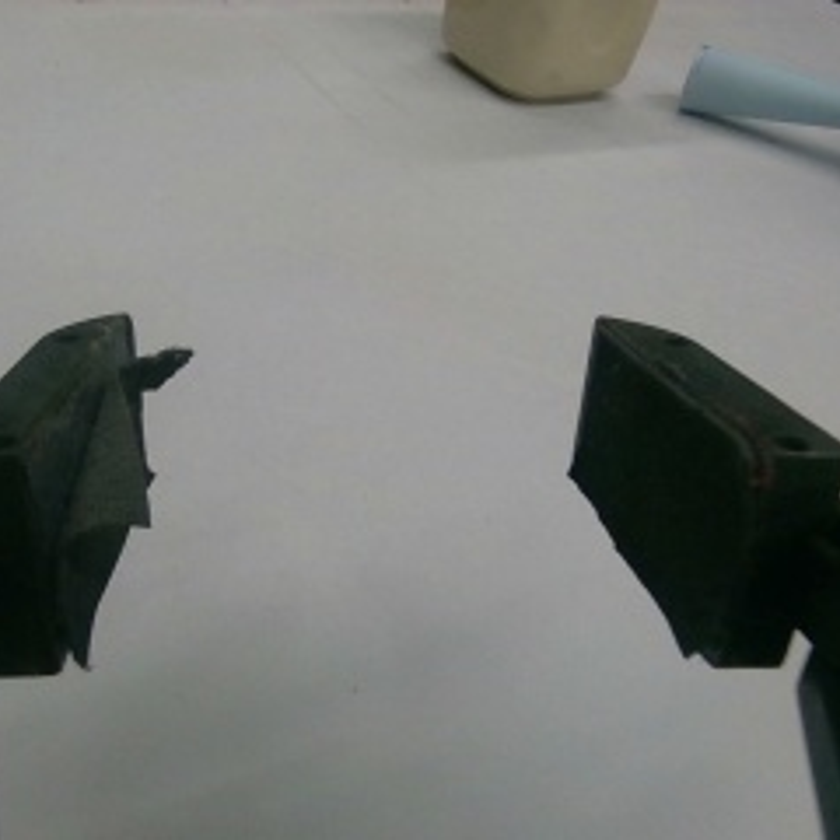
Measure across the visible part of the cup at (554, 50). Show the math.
Physical size ≈ 9.4 cm
Opposite edges: (446, 50), (638, 50)
Size in the image = 638 − 446 = 192 px
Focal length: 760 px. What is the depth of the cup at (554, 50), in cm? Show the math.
Distance = focal length × physical size ÷ size in the image = 760 × 9.4 ÷ 192 = 37.2 cm
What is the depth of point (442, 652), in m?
0.153
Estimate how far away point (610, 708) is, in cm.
15.0
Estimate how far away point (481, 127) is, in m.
0.346
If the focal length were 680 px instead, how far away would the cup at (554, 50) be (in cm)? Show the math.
Distance = focal length × physical size ÷ size in the image = 680 × 9.4 ÷ 192 = 33.3 cm
